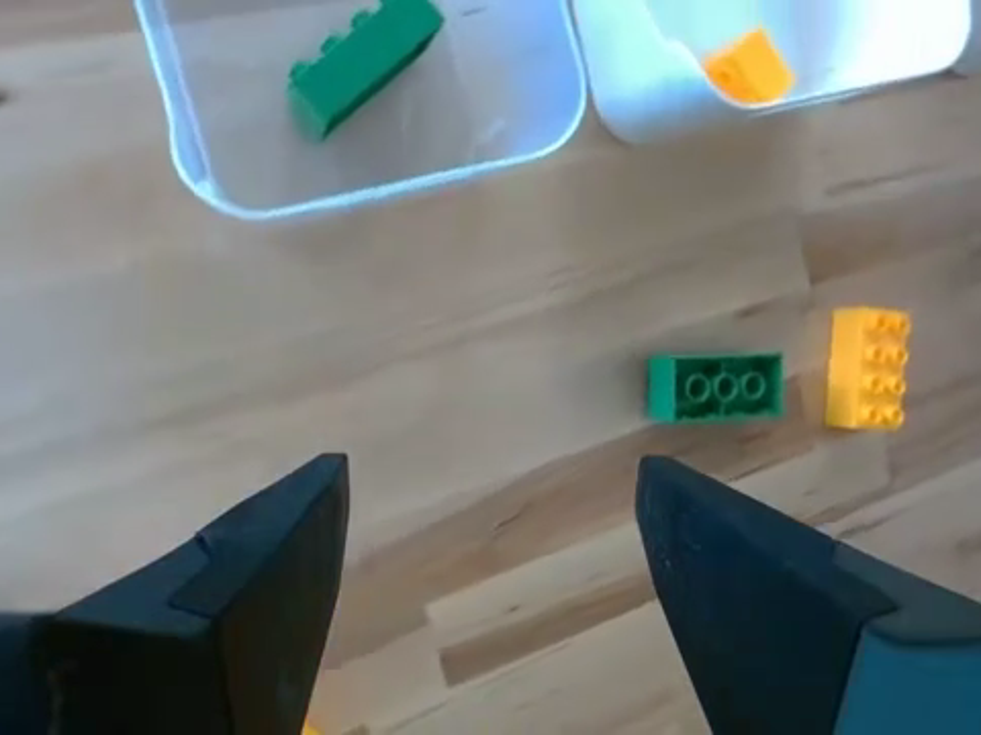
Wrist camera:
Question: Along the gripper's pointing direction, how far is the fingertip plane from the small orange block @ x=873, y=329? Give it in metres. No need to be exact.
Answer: The along-axis distance from the fingertips to the small orange block @ x=873, y=329 works out to 0.24 metres.

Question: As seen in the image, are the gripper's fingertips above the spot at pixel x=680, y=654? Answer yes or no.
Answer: Yes.

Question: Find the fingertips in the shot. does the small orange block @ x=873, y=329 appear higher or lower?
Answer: In the shot, the small orange block @ x=873, y=329 appears higher than the fingertips.

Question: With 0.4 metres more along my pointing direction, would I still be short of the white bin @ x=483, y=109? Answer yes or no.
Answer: no

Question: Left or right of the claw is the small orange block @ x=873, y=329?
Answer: To center on the small orange block @ x=873, y=329, the arm must translate right.

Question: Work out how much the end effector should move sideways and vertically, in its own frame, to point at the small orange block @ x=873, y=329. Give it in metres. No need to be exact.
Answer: The sideways and vertical offset from the gripper's axis to the small orange block @ x=873, y=329 is 0.22 metres right and 0.04 metres down.

